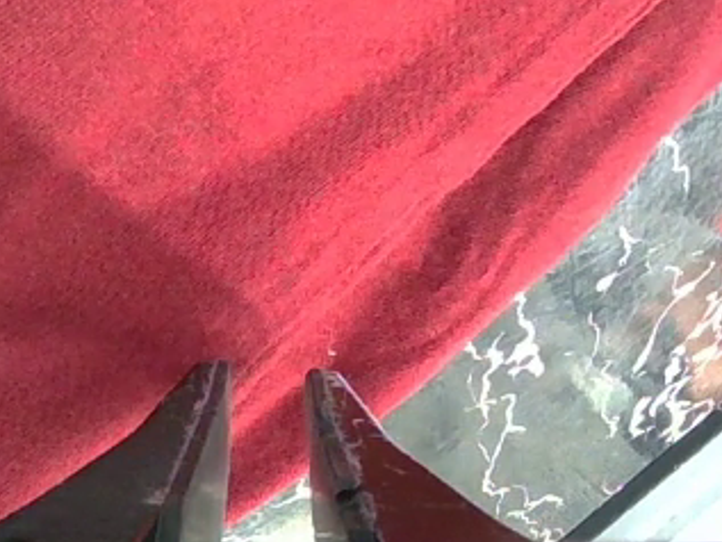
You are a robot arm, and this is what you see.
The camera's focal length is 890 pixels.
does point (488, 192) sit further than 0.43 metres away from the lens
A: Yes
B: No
B
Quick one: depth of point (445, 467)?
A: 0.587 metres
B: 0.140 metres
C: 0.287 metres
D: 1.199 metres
C
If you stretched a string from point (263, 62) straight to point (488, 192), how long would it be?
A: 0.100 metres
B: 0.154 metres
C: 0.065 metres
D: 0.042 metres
C
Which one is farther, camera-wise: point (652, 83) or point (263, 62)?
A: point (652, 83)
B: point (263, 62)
A
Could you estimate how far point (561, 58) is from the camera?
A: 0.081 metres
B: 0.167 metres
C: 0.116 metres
B
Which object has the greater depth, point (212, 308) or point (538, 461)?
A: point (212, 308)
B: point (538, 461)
B
